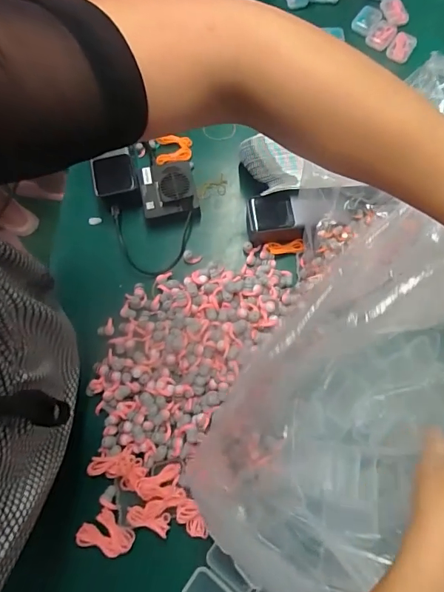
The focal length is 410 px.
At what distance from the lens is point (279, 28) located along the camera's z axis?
204 millimetres

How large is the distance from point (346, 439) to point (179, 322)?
0.233 metres

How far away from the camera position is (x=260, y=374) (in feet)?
1.617

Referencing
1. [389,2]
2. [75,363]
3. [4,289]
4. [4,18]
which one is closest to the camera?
[4,18]

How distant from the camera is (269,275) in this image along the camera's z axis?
523 mm

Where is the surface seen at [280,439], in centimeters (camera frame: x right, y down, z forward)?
(6.6, 15.4, 46.8)

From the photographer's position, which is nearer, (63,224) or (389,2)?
(63,224)

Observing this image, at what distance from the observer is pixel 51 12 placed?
18.6cm

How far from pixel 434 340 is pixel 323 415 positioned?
183mm

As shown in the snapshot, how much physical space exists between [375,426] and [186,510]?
219 millimetres

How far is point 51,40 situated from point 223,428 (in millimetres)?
409

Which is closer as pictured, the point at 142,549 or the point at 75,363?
the point at 75,363

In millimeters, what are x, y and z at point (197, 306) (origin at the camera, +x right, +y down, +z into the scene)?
(-29, 12, 522)

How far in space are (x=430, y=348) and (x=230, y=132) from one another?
0.409 m

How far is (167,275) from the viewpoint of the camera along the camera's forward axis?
1.798ft

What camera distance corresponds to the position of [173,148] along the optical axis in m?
0.613

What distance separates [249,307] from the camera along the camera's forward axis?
19.32 inches

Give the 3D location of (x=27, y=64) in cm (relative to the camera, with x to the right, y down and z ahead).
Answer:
(-8.4, -10.1, 17.7)

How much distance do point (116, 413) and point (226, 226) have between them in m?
0.274

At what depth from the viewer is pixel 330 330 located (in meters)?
0.492

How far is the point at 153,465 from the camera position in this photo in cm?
48.7

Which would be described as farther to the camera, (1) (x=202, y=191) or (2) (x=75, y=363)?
(1) (x=202, y=191)

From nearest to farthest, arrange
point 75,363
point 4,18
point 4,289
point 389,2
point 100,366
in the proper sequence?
point 4,18 < point 4,289 < point 75,363 < point 100,366 < point 389,2
